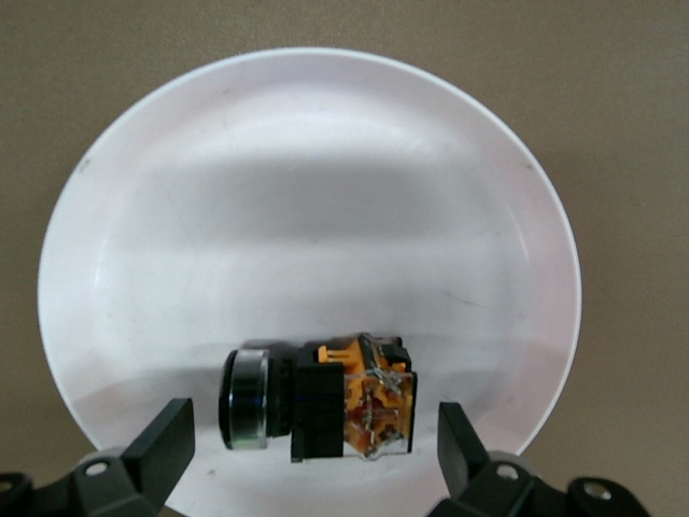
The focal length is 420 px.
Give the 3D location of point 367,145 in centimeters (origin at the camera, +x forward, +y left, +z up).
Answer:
(14.3, -0.7, 3.9)

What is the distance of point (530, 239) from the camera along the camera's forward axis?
147 mm

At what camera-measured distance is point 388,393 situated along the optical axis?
14.2 cm

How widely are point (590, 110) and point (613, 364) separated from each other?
0.104 metres

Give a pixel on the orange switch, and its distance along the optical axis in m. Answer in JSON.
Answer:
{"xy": [317, 405], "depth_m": 0.139}

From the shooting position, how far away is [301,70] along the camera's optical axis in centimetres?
12.4

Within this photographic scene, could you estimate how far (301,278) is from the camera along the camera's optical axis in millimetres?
157

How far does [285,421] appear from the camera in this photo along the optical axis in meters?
0.141

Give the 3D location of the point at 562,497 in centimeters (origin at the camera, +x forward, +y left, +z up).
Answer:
(10.2, -5.3, -5.8)

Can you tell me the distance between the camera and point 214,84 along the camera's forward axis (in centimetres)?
12.3

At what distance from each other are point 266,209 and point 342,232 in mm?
28

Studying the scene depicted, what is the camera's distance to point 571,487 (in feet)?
0.323

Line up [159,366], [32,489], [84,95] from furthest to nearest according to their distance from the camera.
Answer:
[159,366], [84,95], [32,489]

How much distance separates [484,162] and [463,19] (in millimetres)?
47

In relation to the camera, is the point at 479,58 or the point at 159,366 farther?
the point at 159,366

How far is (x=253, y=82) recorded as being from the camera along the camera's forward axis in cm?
12.7

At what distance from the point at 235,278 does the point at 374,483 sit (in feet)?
0.354

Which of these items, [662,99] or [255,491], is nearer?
[662,99]
